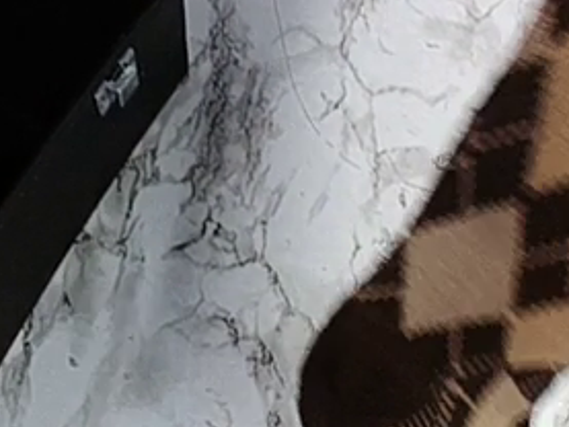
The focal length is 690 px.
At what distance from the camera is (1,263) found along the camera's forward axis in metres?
0.280

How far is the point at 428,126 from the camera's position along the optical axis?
0.393m

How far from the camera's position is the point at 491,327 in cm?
16.4

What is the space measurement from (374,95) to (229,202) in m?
0.109

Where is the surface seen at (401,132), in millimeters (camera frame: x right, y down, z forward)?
(66, -46, 390)

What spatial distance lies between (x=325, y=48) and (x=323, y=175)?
89 millimetres

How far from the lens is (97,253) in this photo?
0.346 metres

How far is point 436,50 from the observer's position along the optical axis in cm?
41.9

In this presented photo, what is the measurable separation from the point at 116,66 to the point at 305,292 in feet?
0.469

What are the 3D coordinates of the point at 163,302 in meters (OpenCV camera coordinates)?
(-0.060, 0.044, 0.338)

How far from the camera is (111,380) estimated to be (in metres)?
0.319

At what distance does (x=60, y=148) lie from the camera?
289 mm

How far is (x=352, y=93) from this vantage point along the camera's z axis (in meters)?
0.399

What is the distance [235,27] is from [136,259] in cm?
15.9

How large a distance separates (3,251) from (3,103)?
3.39 inches

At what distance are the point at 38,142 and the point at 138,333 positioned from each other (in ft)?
0.341

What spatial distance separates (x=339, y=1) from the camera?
1.410ft

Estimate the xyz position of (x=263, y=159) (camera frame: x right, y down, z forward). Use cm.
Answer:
(-1.1, -3.0, 37.6)
